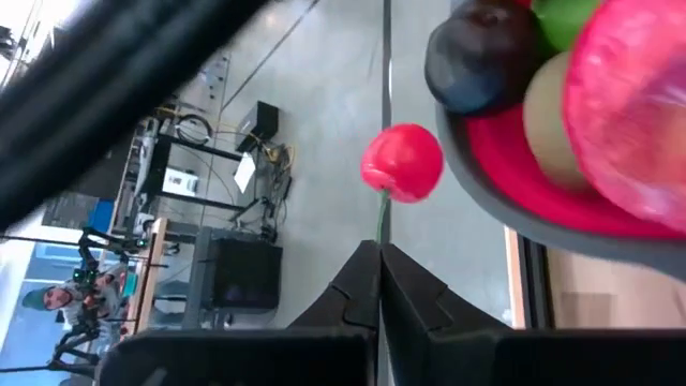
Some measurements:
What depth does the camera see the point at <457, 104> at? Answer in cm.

Somewhere near 17.4cm.

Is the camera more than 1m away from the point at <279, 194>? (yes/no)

yes

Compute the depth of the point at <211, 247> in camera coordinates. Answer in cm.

About 242.0cm.

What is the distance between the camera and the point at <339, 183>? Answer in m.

It's 2.272m away.

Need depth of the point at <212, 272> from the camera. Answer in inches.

Around 92.0in.

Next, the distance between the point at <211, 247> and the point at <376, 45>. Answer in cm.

Around 176.7cm.

